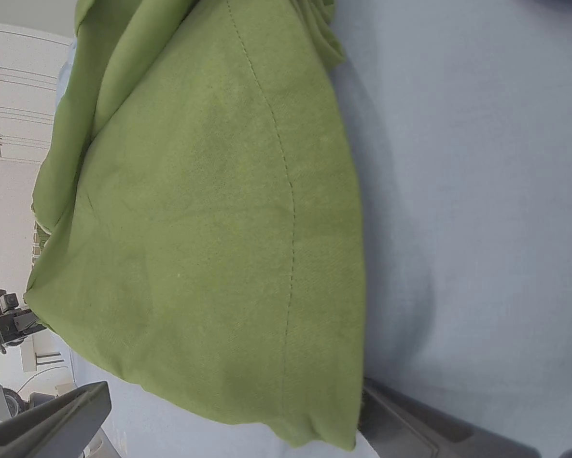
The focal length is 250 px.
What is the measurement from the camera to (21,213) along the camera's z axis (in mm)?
1653

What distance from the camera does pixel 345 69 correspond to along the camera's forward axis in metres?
0.08

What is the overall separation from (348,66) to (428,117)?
0.03m

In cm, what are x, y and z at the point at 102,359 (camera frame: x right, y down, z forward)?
(-13.9, 10.1, 14.2)

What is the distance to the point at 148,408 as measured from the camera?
0.456ft

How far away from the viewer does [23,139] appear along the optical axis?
1.26 m

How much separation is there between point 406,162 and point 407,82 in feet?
0.08

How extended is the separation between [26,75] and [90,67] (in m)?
1.67

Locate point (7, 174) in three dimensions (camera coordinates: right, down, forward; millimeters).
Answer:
(-2516, -643, 1404)

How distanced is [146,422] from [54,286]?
0.17 metres

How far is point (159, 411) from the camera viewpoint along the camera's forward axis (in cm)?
13.0

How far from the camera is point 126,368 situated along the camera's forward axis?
0.13m

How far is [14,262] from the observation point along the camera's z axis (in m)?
1.77

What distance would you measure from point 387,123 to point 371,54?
27 mm

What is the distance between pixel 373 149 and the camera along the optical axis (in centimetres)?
7.5

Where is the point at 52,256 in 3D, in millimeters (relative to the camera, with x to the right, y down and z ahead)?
(-248, 23, 192)

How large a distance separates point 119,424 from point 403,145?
0.33 m

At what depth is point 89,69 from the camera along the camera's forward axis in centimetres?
13.0
